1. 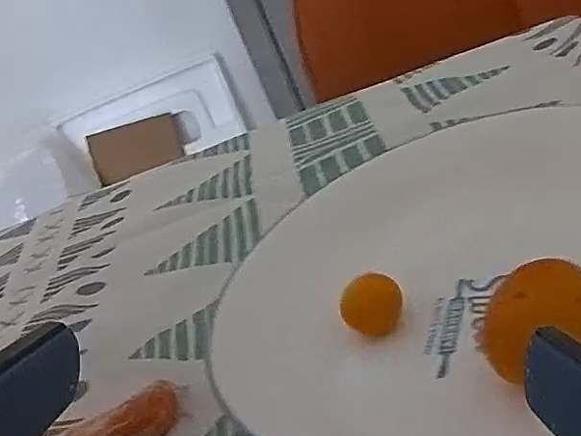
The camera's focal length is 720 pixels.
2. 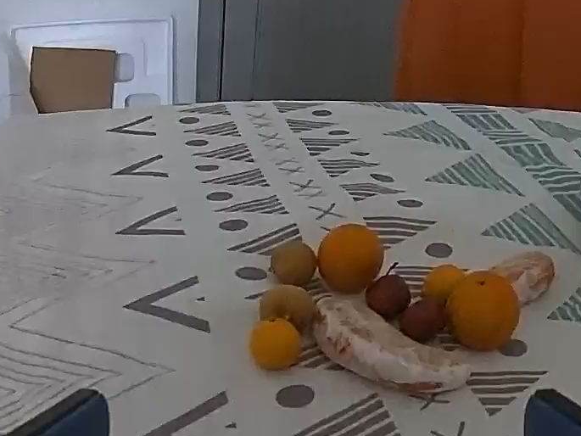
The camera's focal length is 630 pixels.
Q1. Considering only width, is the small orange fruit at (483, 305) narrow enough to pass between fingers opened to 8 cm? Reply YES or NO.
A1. YES.

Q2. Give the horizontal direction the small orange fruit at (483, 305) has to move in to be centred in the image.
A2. Left.

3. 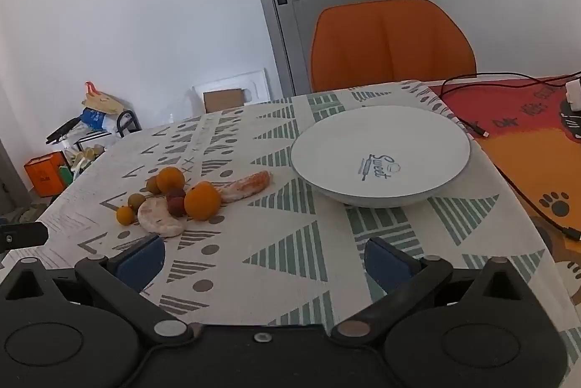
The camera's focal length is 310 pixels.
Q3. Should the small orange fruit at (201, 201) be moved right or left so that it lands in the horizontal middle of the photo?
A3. Right.

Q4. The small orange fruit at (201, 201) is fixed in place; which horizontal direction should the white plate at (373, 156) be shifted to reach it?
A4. Left.

